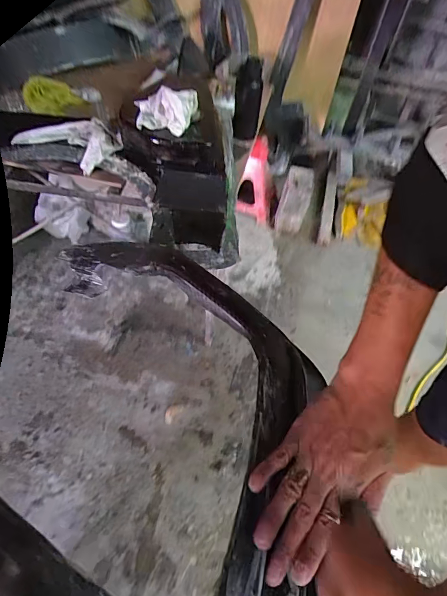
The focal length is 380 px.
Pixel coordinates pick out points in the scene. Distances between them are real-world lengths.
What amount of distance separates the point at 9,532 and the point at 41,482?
93.8cm

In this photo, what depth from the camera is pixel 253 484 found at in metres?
0.320

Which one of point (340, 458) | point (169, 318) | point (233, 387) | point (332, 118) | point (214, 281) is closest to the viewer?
point (340, 458)

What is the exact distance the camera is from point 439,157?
1.020 feet

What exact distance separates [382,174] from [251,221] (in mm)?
752

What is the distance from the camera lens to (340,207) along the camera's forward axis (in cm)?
171.3

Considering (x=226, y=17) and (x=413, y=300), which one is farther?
(x=226, y=17)

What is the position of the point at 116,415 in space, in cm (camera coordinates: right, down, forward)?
(-32.7, 35.9, 117.1)

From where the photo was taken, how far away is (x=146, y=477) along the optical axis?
42.44 inches

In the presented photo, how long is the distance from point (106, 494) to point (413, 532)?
0.846m

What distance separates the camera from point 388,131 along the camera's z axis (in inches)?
70.92

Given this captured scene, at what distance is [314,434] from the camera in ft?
1.138

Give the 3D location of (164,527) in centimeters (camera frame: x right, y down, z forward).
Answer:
(-15.6, 60.7, 101.2)

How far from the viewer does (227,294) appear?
47.7cm

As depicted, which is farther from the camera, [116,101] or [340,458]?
[116,101]

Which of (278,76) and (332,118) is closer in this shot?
(278,76)

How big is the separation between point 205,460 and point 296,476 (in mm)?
862

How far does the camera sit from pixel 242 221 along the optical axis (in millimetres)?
1725

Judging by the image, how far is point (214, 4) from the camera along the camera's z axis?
1880mm

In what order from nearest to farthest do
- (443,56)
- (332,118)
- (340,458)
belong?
(340,458) < (443,56) < (332,118)

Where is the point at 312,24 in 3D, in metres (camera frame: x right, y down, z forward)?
(0.318, -0.980, 1.373)

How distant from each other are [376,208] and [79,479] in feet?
5.231

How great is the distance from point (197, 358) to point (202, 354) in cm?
2.1
